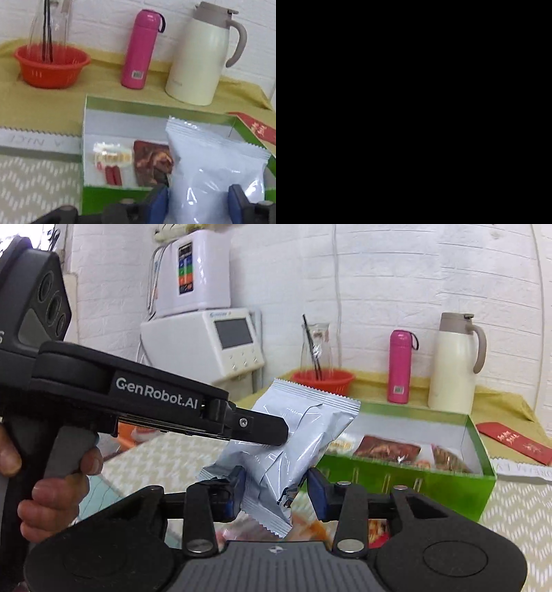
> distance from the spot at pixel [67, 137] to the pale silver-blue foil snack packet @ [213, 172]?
0.329 m
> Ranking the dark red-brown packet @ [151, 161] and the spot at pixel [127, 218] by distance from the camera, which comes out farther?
the dark red-brown packet @ [151, 161]
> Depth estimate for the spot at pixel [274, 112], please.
0.799 m
